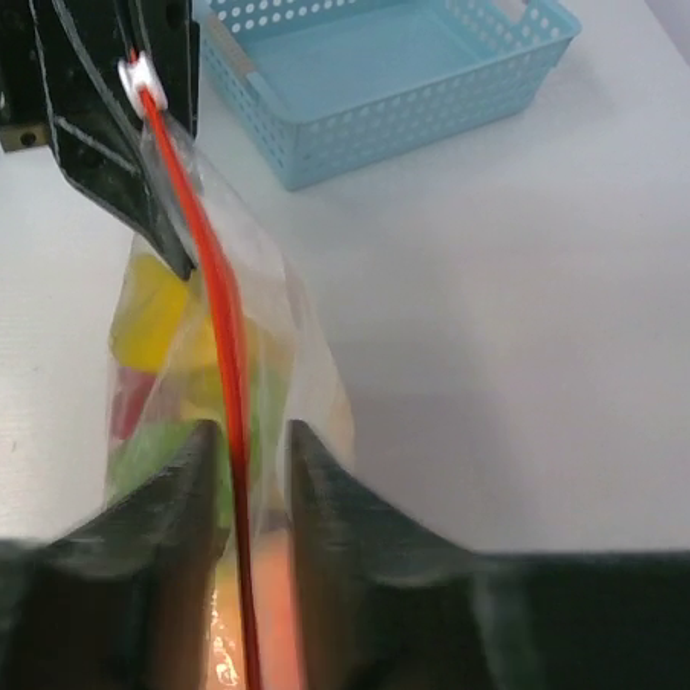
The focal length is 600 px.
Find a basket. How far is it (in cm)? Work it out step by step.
Location: (339, 84)
Edges: (222, 94), (533, 94)
Span in pixels = 533 - 222 = 311 px
Actual span: about 28.5 cm
Depth = focal length * actual span / span in pixels = 600 * 28.5 / 311 = 55.0 cm
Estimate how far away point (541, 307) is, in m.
0.46
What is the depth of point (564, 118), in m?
0.57
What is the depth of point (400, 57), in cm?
59.5
